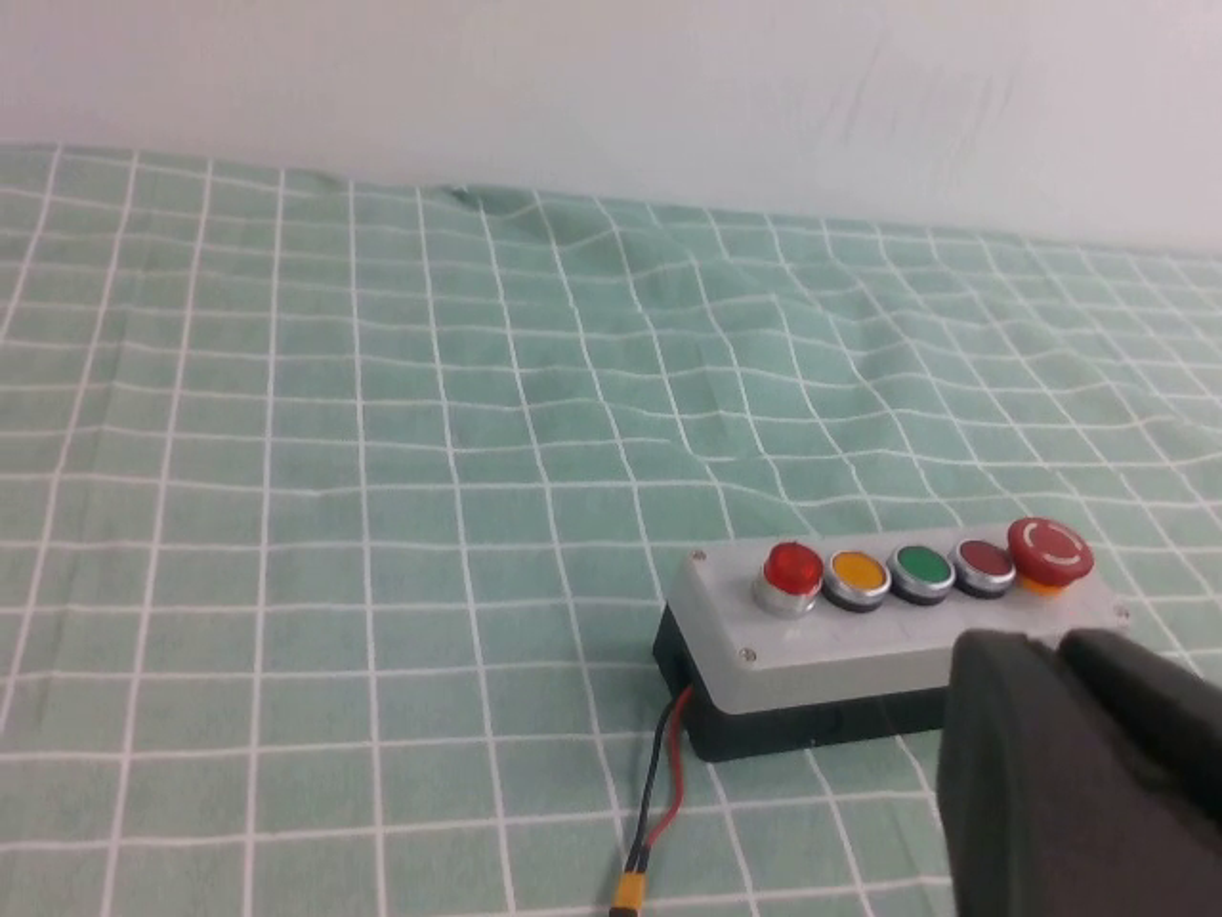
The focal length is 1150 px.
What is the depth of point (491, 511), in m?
0.60
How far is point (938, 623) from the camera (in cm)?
50.0
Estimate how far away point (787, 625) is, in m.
0.48
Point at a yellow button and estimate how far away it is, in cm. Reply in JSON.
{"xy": [854, 568], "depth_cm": 50.2}
